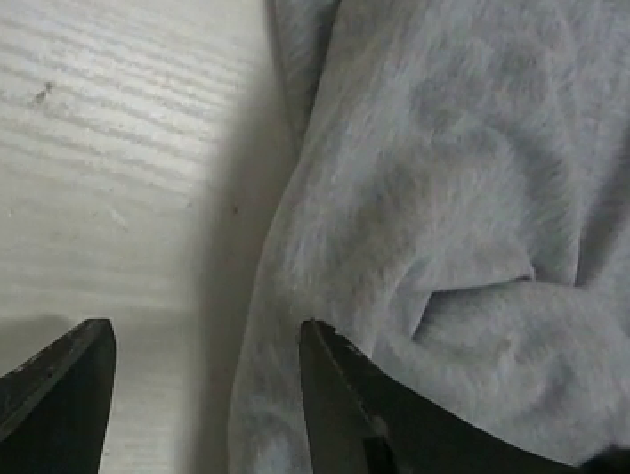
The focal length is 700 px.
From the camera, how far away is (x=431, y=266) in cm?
18.4

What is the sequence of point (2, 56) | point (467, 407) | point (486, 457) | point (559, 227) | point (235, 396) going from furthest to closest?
point (559, 227) > point (467, 407) > point (235, 396) > point (2, 56) > point (486, 457)

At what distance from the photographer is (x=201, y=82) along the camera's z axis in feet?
0.551

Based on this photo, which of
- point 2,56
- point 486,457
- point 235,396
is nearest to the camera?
point 486,457

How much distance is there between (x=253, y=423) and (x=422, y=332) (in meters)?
0.054

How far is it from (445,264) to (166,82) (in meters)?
0.086

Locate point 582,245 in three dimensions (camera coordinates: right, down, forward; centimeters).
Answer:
(9.4, 0.3, 25.9)

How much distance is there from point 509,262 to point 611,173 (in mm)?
85

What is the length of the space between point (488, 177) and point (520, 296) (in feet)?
0.126

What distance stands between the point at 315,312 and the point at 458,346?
0.052 metres

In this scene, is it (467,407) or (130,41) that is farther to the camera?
(467,407)

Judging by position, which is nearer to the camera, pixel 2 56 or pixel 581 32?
pixel 2 56

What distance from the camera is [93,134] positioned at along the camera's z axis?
6.04 inches

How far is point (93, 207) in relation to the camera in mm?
155

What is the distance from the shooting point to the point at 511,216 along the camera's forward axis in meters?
0.207

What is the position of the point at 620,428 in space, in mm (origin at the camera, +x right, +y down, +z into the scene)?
(95, 60, 228)

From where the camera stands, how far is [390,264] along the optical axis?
0.168 meters

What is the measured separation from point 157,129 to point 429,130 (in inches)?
2.82

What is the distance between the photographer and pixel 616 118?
26.4 cm

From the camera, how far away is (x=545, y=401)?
0.214m

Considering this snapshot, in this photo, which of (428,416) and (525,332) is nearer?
(428,416)

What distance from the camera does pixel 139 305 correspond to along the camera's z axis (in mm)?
164

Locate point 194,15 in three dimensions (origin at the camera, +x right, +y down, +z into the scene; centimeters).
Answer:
(-2.9, -5.3, 16.5)
